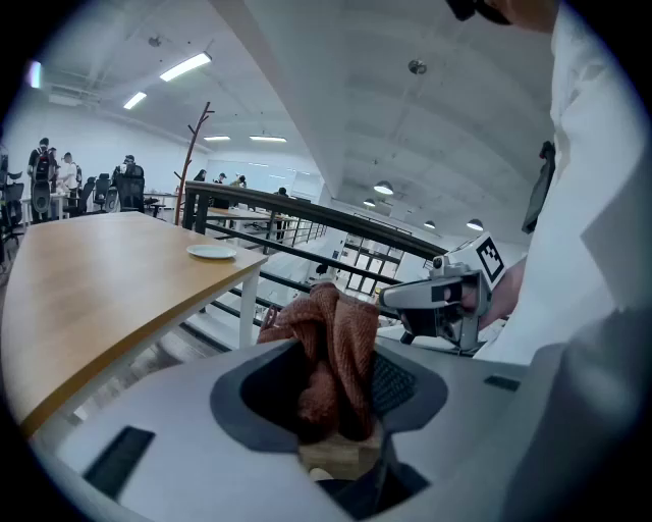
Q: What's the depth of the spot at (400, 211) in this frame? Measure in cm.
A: 525.2 cm
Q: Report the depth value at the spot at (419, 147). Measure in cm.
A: 272.3 cm
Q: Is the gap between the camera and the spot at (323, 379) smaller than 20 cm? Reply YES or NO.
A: YES
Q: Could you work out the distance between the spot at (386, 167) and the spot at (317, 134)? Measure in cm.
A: 249.7 cm
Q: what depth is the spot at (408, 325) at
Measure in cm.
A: 19.6 cm
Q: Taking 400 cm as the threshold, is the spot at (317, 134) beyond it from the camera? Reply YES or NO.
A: NO
